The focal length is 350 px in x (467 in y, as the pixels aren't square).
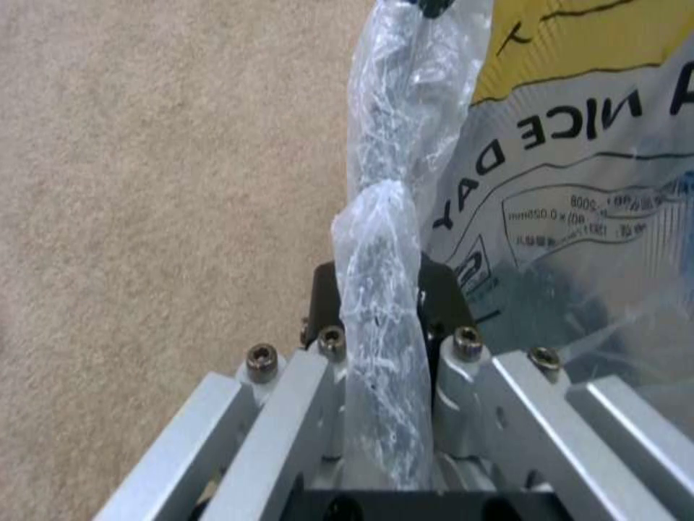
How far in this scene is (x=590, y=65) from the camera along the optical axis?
14.8 cm

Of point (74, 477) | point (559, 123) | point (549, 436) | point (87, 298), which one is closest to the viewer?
point (549, 436)

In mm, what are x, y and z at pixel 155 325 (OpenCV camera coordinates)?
(-181, 44, 326)

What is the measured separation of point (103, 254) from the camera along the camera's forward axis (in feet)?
1.143

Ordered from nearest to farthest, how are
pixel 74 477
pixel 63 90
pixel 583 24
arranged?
pixel 583 24
pixel 74 477
pixel 63 90

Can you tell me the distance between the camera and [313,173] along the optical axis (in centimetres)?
36.2

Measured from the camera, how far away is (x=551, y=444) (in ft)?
0.215

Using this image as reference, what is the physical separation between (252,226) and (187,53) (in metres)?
0.198

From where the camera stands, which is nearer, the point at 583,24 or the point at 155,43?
the point at 583,24

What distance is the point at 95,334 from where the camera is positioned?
1.069 feet

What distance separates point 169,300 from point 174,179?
10.0cm

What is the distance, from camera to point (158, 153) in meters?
0.379

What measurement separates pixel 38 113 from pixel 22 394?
24.7 cm

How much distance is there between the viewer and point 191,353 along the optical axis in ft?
1.041

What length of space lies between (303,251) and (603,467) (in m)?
0.294

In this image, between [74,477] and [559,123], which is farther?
[74,477]

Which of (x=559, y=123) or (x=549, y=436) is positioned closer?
(x=549, y=436)

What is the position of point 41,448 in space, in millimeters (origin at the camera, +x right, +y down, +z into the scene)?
(-266, 120, 300)

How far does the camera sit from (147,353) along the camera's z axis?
0.319 meters

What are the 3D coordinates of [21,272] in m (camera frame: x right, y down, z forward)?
(-0.330, 0.007, 0.348)

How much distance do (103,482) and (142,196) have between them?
0.204 meters

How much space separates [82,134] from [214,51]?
163 mm

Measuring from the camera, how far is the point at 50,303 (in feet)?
1.106
